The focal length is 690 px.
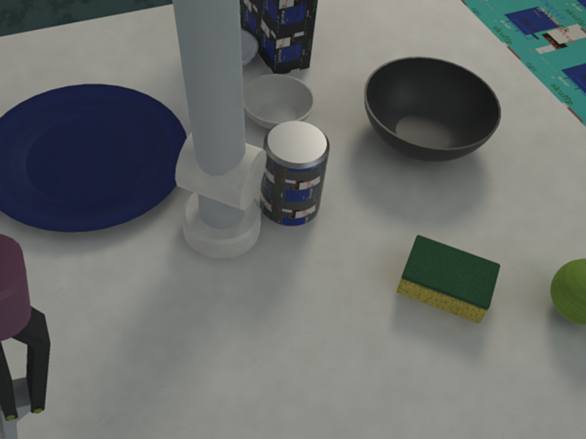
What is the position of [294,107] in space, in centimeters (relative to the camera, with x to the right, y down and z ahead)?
(0.3, -15.5, 95.7)

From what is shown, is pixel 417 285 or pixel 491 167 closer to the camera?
pixel 417 285

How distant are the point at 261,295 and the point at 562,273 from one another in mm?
331

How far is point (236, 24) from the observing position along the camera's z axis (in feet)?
1.82

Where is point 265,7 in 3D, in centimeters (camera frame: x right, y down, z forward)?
(-3.8, -29.3, 95.7)

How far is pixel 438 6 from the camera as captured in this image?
114.9 centimetres

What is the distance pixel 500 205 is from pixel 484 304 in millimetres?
188

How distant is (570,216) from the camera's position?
880mm

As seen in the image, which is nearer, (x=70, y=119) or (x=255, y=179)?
(x=255, y=179)

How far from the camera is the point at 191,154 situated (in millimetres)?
710

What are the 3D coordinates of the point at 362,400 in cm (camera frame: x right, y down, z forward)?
(7.0, 18.4, 70.1)

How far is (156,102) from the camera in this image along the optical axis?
3.038ft

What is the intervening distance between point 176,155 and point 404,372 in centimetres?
38.7

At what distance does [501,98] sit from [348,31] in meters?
0.26

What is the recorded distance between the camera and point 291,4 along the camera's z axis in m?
0.92

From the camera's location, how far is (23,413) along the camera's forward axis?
1.336 ft

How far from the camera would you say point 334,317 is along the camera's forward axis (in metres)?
0.76

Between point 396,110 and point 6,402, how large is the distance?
702 mm

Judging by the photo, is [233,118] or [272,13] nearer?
[233,118]

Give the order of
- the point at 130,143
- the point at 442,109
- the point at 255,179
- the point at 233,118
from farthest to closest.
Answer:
the point at 442,109 → the point at 130,143 → the point at 255,179 → the point at 233,118

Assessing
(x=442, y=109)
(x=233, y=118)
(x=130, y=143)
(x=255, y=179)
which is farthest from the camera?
(x=442, y=109)

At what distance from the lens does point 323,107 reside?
971 millimetres

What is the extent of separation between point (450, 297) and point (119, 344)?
14.02 inches
